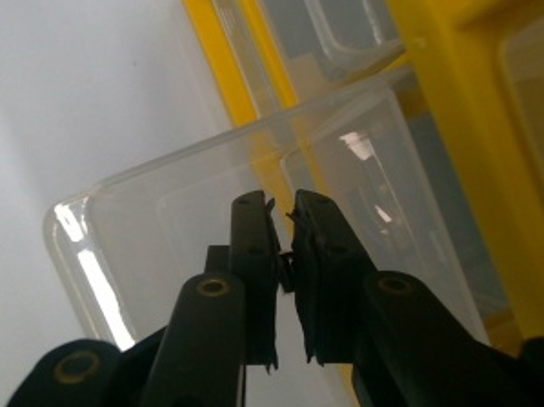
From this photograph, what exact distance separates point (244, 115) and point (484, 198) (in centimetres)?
19.4

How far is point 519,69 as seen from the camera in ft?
0.215

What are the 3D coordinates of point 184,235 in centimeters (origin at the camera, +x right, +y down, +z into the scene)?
(-6.1, 2.2, 27.0)

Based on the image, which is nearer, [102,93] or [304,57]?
[304,57]

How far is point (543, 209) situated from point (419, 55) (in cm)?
3.5

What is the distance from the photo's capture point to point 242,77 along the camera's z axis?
0.821ft

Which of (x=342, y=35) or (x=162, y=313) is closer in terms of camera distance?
(x=342, y=35)

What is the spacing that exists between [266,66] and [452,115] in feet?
0.345

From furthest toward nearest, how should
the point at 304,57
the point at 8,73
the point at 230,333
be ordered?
1. the point at 8,73
2. the point at 304,57
3. the point at 230,333

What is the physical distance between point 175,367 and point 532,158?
67 millimetres

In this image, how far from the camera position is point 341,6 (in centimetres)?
8.4

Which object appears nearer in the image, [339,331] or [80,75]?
[339,331]

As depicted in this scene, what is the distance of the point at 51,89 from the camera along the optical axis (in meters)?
0.256

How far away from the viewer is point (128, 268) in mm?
264

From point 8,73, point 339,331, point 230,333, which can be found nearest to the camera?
point 230,333

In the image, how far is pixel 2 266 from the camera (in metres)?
0.251

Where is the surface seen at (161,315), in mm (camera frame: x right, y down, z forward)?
(-76, 77, 268)

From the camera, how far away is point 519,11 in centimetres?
6.3

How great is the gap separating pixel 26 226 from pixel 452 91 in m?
0.269

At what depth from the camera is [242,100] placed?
9.95 inches

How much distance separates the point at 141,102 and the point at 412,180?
21.9 centimetres

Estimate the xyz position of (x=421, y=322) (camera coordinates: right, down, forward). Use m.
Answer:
(0.024, 0.019, 0.066)

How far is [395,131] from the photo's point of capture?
0.305 feet
